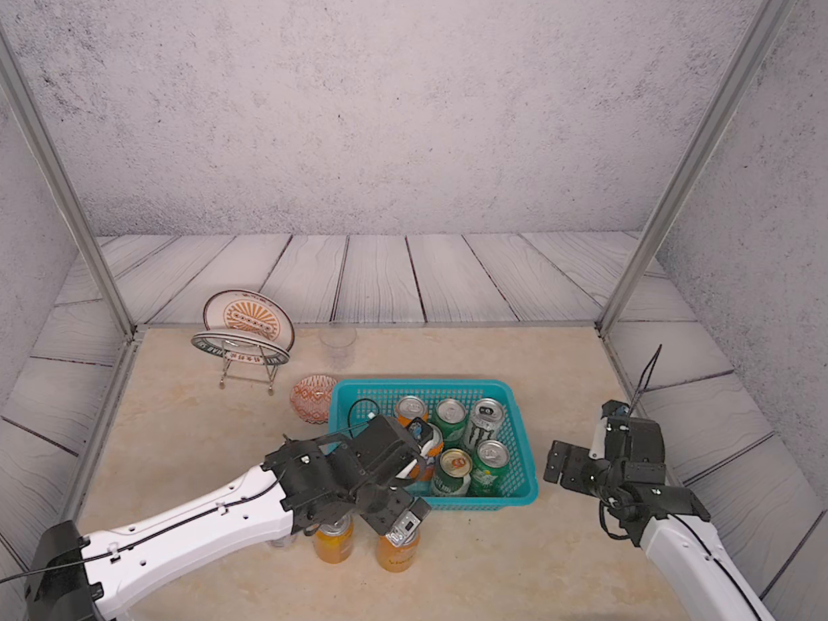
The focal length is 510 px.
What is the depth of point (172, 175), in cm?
98.0
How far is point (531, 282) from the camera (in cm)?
117.6
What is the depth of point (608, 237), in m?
1.086
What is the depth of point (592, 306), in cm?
123.7
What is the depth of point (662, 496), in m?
0.579
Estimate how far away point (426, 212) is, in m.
1.035
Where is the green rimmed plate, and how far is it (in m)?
(231, 344), 1.026 m
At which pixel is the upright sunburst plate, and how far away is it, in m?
(241, 310), 1.055 m
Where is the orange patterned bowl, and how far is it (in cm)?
(310, 395), 107.3 cm
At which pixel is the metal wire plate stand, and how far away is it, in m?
(260, 363), 1.087 m
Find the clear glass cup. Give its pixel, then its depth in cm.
(340, 339), 109.1 cm
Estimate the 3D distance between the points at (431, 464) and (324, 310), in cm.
49.9
